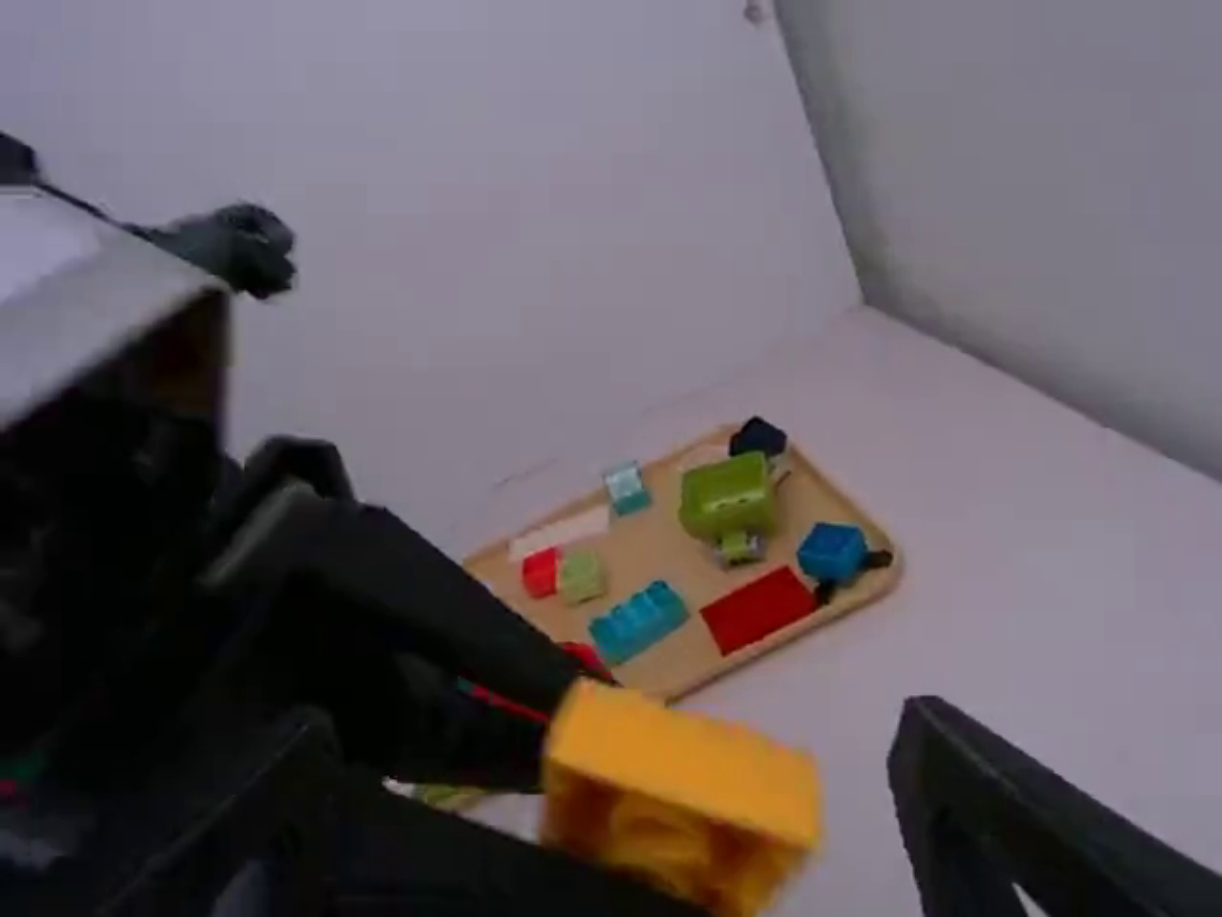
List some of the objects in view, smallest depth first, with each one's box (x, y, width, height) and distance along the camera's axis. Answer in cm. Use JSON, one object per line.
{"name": "small red block", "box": [701, 567, 116, 88], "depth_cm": 46.2}
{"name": "blue toy block", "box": [796, 522, 71, 63], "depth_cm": 46.2}
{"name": "blue toy block", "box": [588, 581, 101, 84], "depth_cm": 49.4}
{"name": "green toy block", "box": [680, 451, 97, 90], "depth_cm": 52.7}
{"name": "dark blue block", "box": [729, 416, 58, 42], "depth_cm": 56.7}
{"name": "green toy block", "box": [558, 550, 47, 56], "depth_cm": 56.8}
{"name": "wooden tray", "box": [466, 426, 435, 273], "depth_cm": 59.5}
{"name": "blue toy block", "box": [603, 462, 48, 54], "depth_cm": 64.5}

